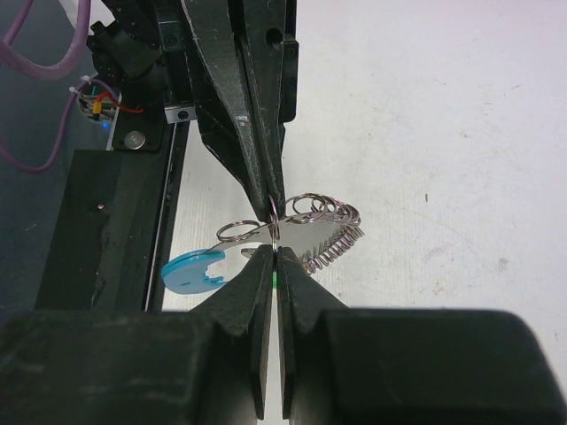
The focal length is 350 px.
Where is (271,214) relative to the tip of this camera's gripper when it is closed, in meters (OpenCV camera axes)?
(-0.002, -0.017, 0.015)

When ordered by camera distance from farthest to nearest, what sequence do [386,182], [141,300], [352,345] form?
[386,182] → [141,300] → [352,345]

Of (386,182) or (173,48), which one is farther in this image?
(386,182)

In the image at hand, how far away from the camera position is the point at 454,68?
0.563m

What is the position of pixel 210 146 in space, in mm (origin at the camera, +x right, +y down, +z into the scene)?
(-41, -37, 199)

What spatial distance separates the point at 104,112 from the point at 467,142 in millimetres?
545

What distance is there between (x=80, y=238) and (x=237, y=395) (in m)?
0.477

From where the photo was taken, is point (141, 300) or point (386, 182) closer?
point (141, 300)

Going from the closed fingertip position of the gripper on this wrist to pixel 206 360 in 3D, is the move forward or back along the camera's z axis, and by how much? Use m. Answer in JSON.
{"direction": "back", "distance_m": 0.109}

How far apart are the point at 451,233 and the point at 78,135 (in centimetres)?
55.3

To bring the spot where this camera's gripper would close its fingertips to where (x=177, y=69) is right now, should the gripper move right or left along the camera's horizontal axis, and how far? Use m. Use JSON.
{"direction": "left", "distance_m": 0.054}

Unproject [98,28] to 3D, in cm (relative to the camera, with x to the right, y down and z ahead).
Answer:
(-20.3, -20.2, 38.2)

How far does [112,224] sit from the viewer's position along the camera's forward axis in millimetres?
468

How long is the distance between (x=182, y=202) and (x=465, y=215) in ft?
1.284

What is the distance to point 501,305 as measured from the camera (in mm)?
441

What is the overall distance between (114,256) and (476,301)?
471mm

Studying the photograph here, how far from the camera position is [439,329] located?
32mm

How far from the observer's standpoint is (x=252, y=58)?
15.6 cm

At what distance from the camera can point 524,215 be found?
1.580ft

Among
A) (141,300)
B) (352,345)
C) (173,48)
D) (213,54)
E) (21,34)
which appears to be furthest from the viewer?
(21,34)

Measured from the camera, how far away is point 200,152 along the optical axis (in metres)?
0.506

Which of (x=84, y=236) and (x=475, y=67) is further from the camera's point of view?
(x=475, y=67)

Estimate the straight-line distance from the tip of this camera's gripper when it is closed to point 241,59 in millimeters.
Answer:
91

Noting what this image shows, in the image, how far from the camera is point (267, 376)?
409 mm

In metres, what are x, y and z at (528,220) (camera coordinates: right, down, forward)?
(0.343, 0.013, 0.479)

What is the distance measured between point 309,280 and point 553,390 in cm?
7.6

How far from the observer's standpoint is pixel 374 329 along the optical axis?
0.032 metres
